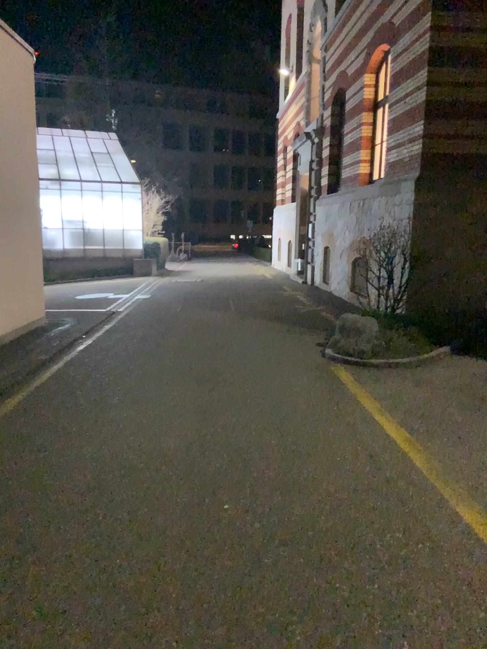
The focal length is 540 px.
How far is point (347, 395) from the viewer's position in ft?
16.1

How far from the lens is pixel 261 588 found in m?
2.31

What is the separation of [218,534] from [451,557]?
1.11m

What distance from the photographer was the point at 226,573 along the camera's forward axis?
2416 millimetres

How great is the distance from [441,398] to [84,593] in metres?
3.50

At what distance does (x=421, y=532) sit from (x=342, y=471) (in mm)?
754

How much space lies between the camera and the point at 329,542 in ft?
8.67

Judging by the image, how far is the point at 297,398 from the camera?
4883 mm

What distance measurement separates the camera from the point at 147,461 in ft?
11.8

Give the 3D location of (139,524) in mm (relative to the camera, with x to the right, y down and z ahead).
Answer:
(-540, 1087, 2826)

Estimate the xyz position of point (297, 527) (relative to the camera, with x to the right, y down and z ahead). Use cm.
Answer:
(28, 108, 278)

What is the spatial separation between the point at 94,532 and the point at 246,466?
42.9 inches

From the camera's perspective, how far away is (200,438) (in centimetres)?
398

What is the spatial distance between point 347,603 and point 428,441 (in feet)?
6.26

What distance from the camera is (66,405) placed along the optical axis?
186 inches

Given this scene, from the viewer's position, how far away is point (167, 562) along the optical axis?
2.49m

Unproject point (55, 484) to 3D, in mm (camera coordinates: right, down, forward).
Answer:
(-1145, 1024, 3309)
